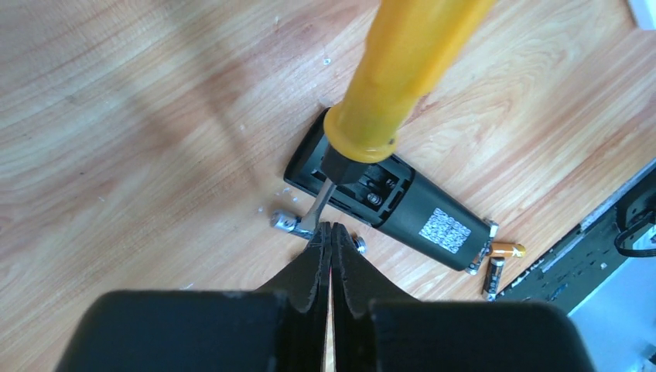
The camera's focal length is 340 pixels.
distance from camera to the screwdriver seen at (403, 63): 6 cm
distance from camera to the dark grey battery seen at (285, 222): 16 cm
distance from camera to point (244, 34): 13 cm
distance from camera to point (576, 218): 30 cm
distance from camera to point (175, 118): 13 cm
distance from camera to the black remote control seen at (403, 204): 18 cm
